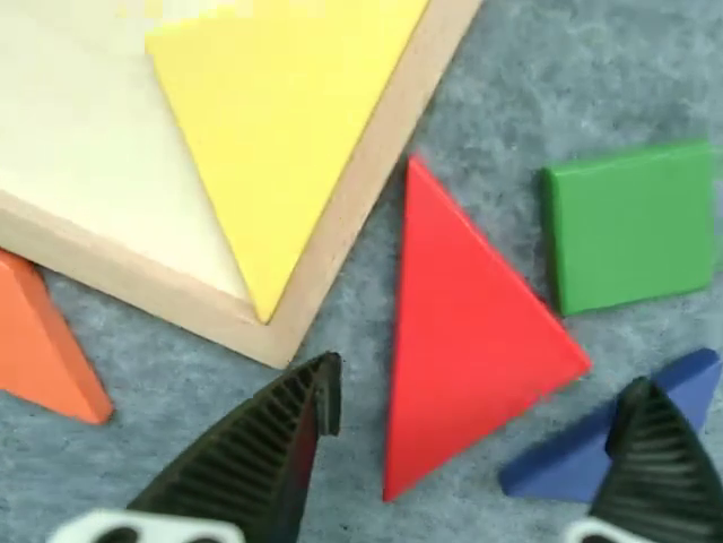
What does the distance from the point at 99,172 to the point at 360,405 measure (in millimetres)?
87

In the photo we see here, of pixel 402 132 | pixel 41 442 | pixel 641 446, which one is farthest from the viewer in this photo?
pixel 41 442

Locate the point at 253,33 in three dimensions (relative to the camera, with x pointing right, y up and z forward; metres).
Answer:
(-0.024, 0.048, 0.103)

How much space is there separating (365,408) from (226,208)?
0.066 metres

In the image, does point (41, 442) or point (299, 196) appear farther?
point (41, 442)

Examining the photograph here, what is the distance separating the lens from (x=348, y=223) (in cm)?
11.5

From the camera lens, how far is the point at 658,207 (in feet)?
0.362

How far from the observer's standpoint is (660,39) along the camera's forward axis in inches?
4.30

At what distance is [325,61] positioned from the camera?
0.104 m

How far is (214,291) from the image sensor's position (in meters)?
0.126

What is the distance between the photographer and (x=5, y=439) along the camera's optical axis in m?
0.148

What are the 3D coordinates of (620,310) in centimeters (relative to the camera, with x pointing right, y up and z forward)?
(6.2, -1.0, 12.9)

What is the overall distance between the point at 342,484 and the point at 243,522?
0.077 m

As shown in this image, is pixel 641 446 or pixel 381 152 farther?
pixel 381 152

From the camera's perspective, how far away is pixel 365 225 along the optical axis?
12.4 cm

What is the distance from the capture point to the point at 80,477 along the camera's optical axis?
0.497 ft

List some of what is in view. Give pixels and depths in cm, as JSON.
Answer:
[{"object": "wooden tray", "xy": [349, 227], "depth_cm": 11.5}, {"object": "red triangle", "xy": [462, 329], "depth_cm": 11.8}]

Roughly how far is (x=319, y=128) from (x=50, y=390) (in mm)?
96
